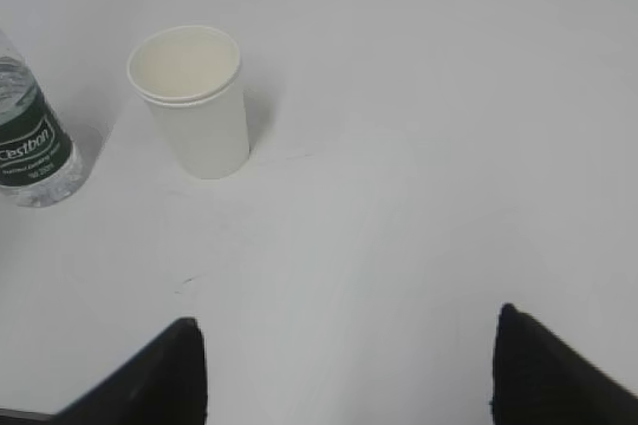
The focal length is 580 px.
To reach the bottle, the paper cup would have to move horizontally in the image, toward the left.
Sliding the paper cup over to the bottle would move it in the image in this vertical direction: down.
